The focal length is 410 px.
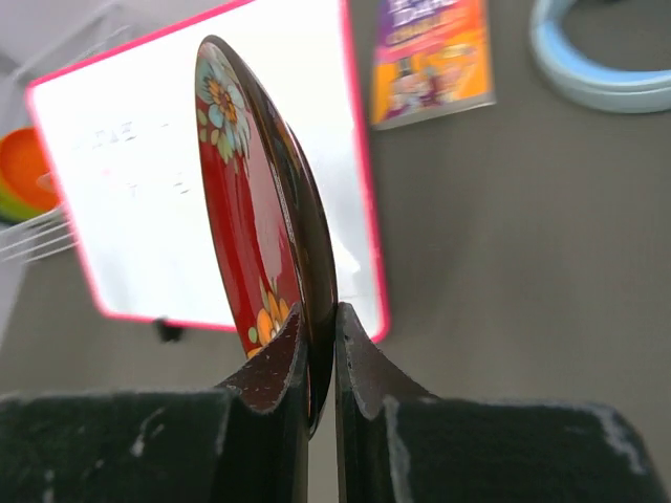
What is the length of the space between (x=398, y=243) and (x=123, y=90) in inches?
12.46

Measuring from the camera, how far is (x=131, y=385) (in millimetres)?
523

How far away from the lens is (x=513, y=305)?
0.348 m

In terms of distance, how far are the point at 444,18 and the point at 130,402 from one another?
0.535m

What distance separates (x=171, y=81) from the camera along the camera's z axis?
0.377 metres

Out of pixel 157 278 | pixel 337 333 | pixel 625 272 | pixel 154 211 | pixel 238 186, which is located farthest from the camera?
pixel 157 278

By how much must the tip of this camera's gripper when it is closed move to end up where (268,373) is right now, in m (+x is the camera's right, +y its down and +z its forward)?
(-0.010, 0.004, -0.065)

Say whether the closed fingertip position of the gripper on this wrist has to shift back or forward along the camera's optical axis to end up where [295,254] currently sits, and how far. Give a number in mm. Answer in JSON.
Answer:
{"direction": "back", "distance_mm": 35}

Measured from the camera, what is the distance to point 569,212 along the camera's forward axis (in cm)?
35.1

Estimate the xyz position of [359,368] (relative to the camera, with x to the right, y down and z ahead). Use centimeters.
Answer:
(0.5, 2.4, 8.7)

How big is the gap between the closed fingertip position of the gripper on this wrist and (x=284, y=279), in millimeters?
24

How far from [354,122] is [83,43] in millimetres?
731

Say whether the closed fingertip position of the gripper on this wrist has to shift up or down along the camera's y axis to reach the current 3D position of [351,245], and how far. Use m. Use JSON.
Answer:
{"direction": "up", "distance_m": 0.028}

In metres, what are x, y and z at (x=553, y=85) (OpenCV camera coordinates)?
(0.212, -0.165, 0.396)

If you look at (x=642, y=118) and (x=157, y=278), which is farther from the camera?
(x=157, y=278)

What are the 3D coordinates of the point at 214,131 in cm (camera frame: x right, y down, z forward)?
(-5.7, -5.8, 19.1)

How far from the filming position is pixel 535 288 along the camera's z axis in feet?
1.130

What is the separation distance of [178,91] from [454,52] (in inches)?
11.42

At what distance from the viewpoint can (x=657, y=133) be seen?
1.114 feet

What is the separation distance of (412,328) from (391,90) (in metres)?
0.271

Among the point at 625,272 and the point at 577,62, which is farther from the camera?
the point at 577,62

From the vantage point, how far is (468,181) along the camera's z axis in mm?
405

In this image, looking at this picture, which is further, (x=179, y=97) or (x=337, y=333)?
(x=179, y=97)

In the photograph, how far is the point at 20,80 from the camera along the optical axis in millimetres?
830

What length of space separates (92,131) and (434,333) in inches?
16.48

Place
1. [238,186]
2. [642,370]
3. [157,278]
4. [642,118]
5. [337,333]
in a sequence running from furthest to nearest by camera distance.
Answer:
1. [157,278]
2. [642,118]
3. [642,370]
4. [238,186]
5. [337,333]

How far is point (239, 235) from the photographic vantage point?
0.666ft
